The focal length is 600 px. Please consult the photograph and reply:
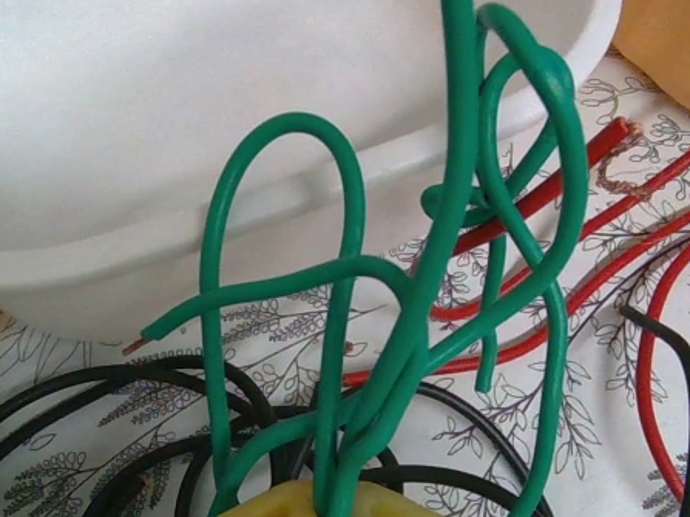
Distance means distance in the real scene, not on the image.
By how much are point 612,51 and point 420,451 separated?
0.482 feet

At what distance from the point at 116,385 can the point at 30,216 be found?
0.054 m

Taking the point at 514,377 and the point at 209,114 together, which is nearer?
the point at 514,377

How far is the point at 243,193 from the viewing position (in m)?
0.099

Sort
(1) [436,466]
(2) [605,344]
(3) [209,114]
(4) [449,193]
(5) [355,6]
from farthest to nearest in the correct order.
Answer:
(5) [355,6]
(3) [209,114]
(2) [605,344]
(1) [436,466]
(4) [449,193]

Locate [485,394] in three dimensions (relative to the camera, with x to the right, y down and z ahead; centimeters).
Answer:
(3.5, 3.4, 14.8)

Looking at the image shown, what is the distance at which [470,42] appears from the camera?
0.062 metres

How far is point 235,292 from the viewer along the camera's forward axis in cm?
8.8

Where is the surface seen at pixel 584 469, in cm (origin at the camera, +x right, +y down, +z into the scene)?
(5.7, 5.1, 14.2)

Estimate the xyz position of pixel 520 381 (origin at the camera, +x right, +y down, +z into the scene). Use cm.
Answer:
(4.4, 3.1, 15.1)

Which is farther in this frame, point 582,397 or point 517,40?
point 582,397

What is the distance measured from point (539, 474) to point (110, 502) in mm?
92

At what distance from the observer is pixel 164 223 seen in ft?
0.314

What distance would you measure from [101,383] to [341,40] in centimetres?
12.6

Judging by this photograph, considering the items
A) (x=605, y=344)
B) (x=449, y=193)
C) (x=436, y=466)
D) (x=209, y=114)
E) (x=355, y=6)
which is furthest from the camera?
(x=355, y=6)

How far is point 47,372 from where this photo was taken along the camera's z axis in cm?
14.3

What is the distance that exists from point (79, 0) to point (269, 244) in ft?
0.429

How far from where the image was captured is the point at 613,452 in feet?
0.475

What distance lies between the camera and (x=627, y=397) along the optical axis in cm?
15.2

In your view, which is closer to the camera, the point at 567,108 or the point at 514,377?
the point at 567,108

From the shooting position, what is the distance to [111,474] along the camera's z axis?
0.134m

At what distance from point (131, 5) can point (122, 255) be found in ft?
0.442

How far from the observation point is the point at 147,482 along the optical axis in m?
0.132
